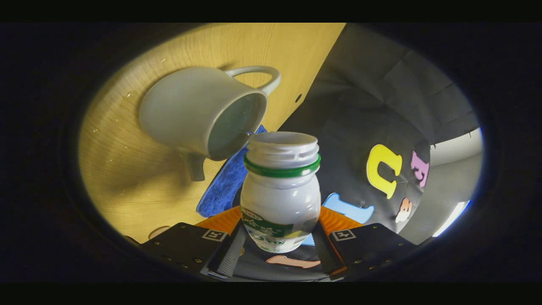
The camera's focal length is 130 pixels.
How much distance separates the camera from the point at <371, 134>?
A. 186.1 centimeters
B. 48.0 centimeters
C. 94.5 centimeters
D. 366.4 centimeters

B.

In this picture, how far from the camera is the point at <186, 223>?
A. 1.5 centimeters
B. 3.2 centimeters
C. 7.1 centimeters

C.

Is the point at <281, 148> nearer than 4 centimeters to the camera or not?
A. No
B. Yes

A.

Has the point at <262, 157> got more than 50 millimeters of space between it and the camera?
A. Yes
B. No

A.

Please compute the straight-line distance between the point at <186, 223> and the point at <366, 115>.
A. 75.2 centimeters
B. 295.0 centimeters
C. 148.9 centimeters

A.

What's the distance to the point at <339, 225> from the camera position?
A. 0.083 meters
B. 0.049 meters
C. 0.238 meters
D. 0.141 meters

A.

